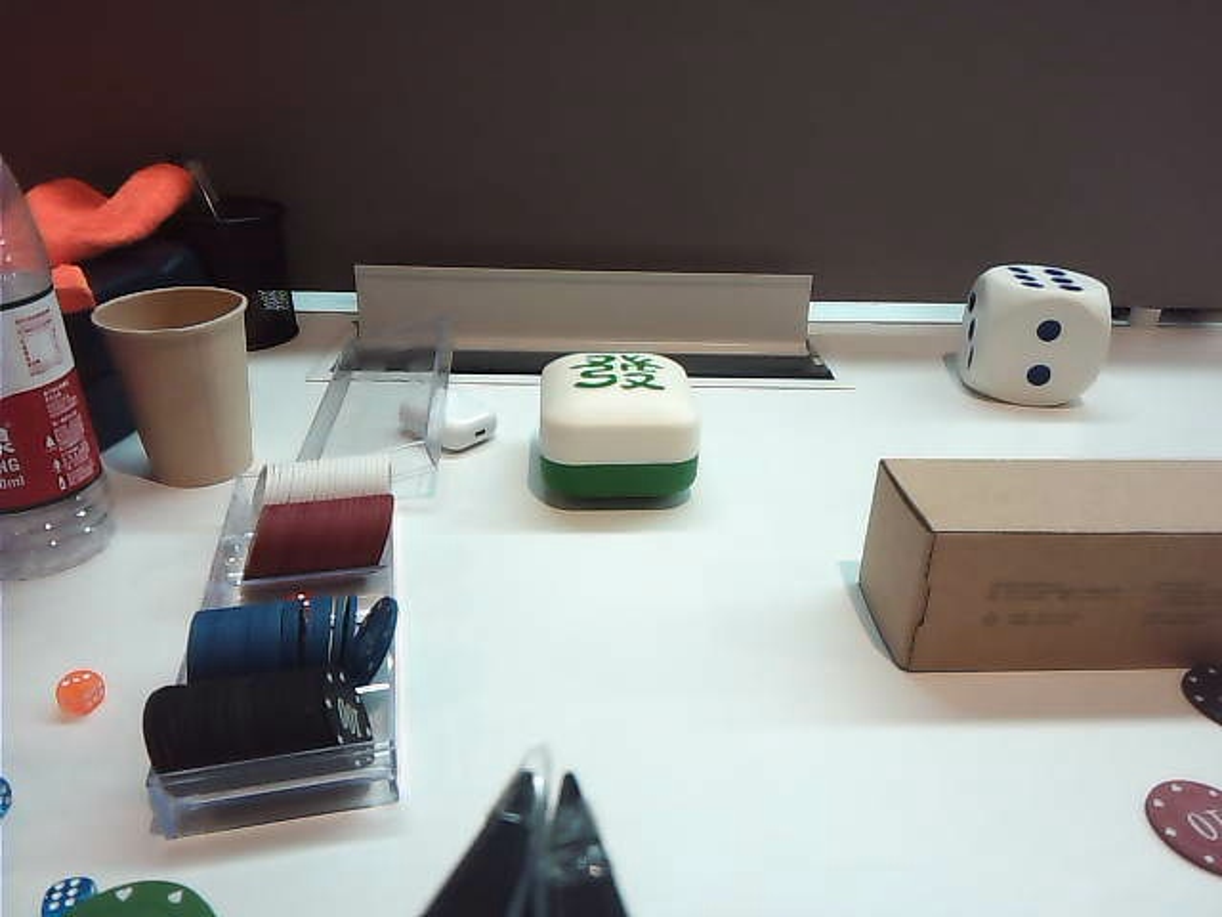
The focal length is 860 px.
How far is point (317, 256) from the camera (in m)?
0.716
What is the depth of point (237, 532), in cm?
42.5
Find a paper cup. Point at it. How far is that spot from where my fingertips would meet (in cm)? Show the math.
Where the fingertips would meet: pixel (542, 808), depth ≈ 9.5 cm
Paper cup: pixel (176, 383), depth ≈ 44.9 cm
Forward = object depth - fingertip depth = 44.9 - 9.5 = 35.4 cm
Right of the fingertips ≈ -22.3 cm
Down from the fingertips ≈ -7.8 cm
Straight-line distance = sqrt(forward^2 + right^2 + down^2) = sqrt(35.4^2 + (-22.3)^2 + (-7.8)^2) = 42.6 cm
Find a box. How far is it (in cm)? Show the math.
Pixel: (1041, 566)
Edge pixels: (1040, 461), (1040, 669)
Size in the image = 669 - 461 = 208 px
True size ≈ 8.9 cm
Distance = focal length * true size / size in the image = 860 * 8.9 / 208 = 36.8 cm
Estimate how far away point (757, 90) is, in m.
0.666
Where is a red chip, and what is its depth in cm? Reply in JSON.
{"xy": [1186, 826], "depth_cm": 29.2}
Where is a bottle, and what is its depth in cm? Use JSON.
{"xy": [39, 419], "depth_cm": 37.5}
